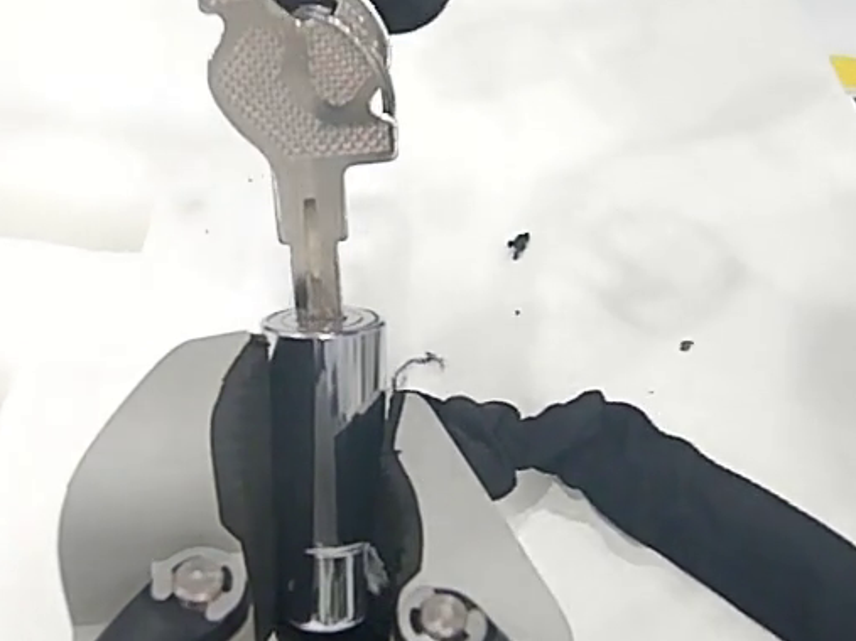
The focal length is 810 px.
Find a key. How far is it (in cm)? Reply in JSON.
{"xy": [287, 98], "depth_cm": 10.3}
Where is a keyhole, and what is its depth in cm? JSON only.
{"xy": [316, 326], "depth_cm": 11.5}
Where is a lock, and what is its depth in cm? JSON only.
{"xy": [328, 520], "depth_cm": 11.9}
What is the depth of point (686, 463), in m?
0.246
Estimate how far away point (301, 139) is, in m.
0.105
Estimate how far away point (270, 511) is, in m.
0.120
